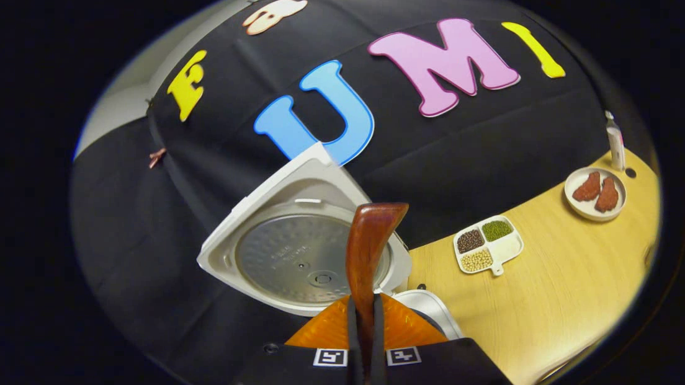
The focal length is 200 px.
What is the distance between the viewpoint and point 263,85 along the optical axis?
0.476 m

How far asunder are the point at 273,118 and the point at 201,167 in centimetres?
34.1

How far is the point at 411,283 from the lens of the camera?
430mm

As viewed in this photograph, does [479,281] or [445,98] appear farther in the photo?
[445,98]

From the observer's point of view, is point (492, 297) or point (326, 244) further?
point (492, 297)

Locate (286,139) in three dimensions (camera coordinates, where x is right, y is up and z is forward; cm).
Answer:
(-16.0, 17.1, 53.3)

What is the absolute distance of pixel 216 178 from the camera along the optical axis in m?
0.585

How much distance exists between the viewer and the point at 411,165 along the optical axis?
1.657ft

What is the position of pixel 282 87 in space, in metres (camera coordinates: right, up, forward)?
(-0.177, 0.340, 0.471)

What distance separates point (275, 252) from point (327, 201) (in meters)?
0.097

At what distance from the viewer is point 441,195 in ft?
1.717

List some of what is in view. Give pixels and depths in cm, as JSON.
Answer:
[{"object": "spoon handle", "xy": [365, 258], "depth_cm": 10.3}]

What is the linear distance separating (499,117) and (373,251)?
556 millimetres

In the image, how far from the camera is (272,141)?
54.2 centimetres

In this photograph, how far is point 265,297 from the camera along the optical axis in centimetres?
24.5

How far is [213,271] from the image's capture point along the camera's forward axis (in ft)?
0.686

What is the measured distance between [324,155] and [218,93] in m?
0.676

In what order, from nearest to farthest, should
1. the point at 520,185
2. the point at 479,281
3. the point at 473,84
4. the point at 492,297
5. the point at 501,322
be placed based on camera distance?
the point at 501,322, the point at 492,297, the point at 479,281, the point at 473,84, the point at 520,185
